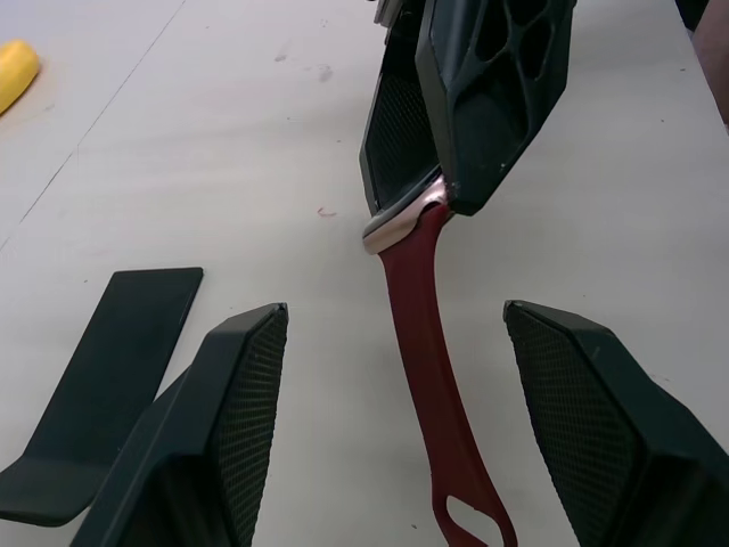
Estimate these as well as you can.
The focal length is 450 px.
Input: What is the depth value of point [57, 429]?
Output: Roughly 22.6 cm.
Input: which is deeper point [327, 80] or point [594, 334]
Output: Point [327, 80] is the more distant one.
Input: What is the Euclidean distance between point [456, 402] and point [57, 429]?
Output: It's about 22.2 cm.
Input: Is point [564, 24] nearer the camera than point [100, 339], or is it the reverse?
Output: Point [564, 24] is in front.
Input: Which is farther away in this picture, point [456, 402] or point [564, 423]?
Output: Probably point [456, 402].
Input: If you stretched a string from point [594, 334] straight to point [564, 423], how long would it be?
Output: Around 1.6 cm.
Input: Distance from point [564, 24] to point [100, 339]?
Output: Somewhere around 26.6 cm.
